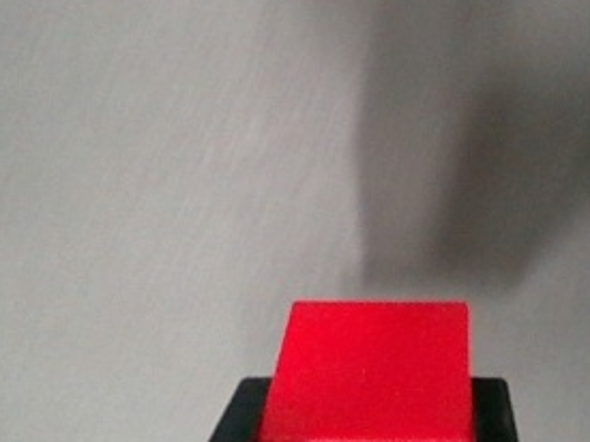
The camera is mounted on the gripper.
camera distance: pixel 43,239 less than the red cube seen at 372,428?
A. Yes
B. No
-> B.
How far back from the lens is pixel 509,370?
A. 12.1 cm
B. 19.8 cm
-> B.
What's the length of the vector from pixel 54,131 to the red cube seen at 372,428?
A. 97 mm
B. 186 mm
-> A.
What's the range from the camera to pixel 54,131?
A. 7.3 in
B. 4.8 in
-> A.
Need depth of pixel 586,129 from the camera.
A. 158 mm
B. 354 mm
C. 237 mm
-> A.
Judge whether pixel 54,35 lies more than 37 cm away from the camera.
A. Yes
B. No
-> B.
